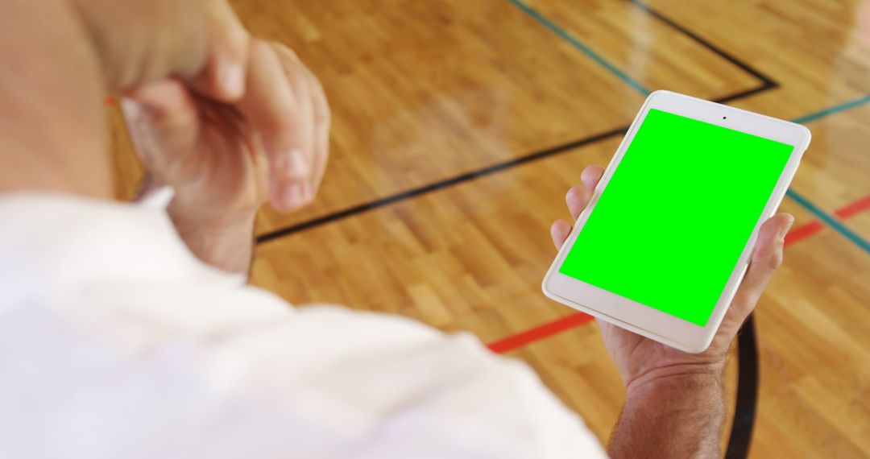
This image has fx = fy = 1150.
Input: how much farther is point column 635, row 288 compared to point column 297, row 380
Use mm. A rough figure will do.
Output: Approx. 429 mm
Input: Let me know the depth of the tablet seen at column 676, row 219. Use mm. A rough figure will do.
Output: Approx. 920 mm
Input: I want to know how far point column 17, row 67 is from the camera. Use mm. A rough figure will do.
Output: Approx. 479 mm
Input: How far away from the viewer does point column 132, row 244 sit? Use mm. A rough figure will do.
Output: Approx. 477 mm
Input: How far is it from the tablet seen at column 676, row 219 over to point column 635, row 288? Use mm. A rough figure will do.
Output: Approx. 67 mm
Input: How far do you reckon point column 17, row 67 is from point column 297, row 380? Use mm. A rough figure will do.
Output: Approx. 175 mm
